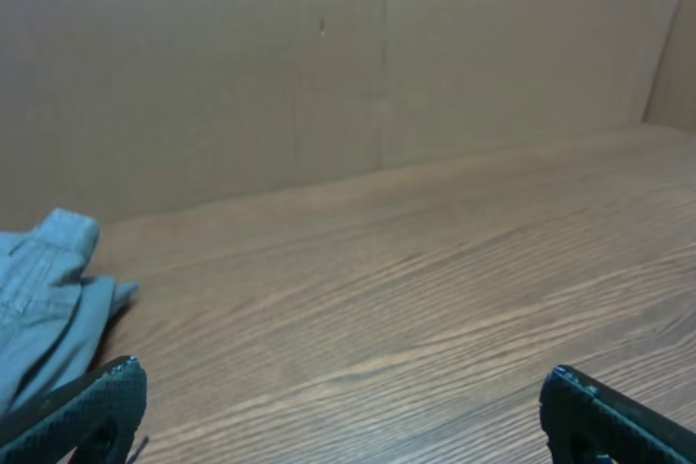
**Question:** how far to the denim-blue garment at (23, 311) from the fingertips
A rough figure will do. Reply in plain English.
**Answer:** Right now, the denim-blue garment at (23, 311) is 288 mm from the gripper tips.

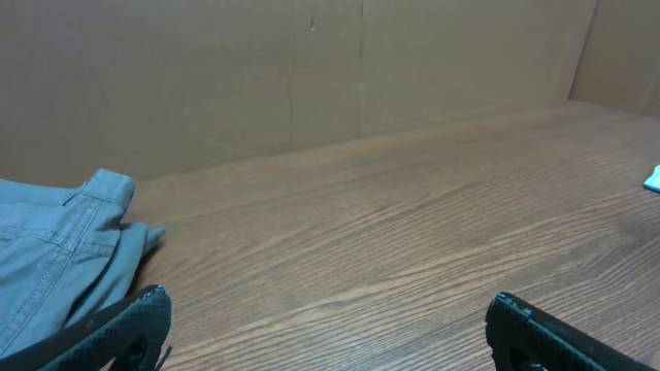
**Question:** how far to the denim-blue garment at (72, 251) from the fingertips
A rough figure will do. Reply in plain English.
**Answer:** Right now, the denim-blue garment at (72, 251) is 286 mm from the gripper tips.

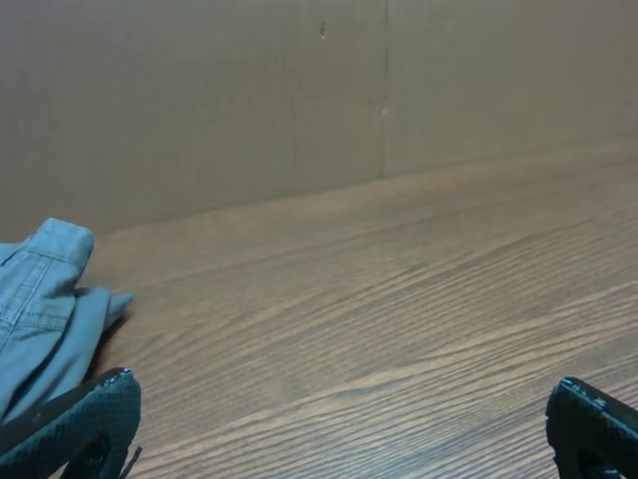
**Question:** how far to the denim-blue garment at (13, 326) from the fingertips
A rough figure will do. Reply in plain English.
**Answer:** Right now, the denim-blue garment at (13, 326) is 285 mm from the gripper tips.

